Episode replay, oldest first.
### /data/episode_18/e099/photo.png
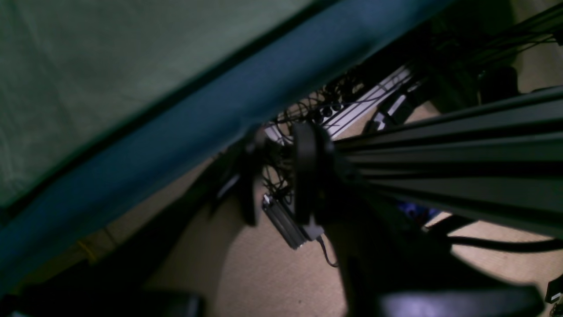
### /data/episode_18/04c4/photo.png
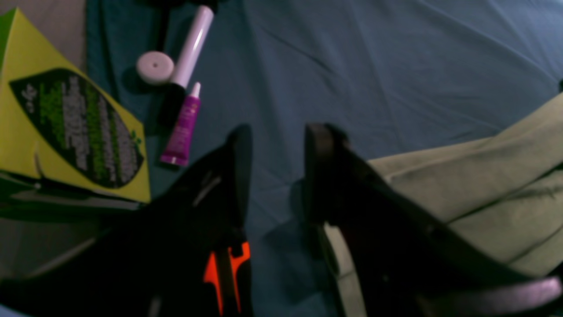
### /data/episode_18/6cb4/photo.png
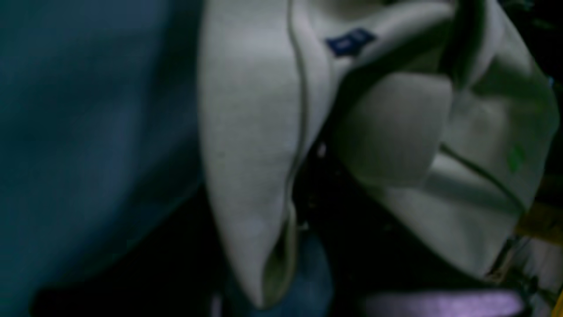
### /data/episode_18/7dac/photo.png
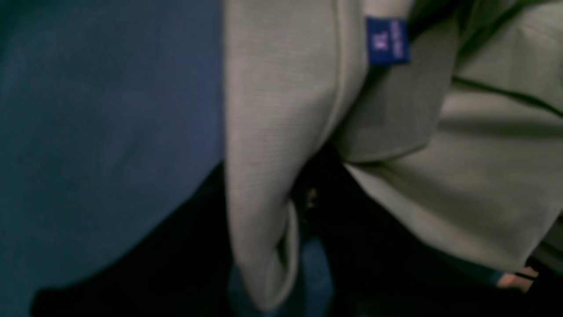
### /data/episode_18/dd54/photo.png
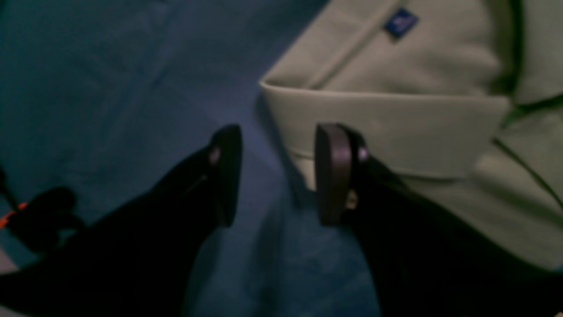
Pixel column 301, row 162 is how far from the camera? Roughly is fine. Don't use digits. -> seven inches
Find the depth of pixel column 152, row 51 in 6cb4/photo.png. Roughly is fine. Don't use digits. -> four inches
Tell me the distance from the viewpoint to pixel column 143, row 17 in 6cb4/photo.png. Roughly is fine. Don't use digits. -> four inches
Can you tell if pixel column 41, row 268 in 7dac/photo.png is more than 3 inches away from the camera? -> yes
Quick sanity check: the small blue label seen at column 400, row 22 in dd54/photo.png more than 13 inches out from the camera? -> no
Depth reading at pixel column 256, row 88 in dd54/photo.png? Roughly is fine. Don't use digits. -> seven inches
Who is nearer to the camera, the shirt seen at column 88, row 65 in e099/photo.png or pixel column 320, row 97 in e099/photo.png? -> the shirt seen at column 88, row 65 in e099/photo.png
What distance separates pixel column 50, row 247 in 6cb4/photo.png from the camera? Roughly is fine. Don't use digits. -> four inches
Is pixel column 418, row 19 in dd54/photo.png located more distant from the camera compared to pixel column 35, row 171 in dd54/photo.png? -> no
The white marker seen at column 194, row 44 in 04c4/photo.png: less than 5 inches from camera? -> no
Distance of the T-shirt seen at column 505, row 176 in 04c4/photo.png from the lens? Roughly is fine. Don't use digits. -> eleven inches
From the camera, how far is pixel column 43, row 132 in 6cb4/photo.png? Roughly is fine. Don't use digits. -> three inches
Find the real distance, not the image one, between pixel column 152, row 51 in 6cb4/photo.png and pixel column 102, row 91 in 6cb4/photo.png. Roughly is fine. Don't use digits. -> one inch
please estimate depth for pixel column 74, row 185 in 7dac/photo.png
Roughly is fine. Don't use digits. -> five inches
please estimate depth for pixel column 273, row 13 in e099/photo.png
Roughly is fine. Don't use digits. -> six inches
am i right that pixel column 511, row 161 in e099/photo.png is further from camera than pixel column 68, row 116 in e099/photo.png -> no
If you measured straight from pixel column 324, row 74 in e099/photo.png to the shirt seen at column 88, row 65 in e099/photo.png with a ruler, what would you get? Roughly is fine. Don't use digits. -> six inches
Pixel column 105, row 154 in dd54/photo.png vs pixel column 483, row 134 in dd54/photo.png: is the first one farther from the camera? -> yes
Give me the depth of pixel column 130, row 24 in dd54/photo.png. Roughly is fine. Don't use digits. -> seven inches
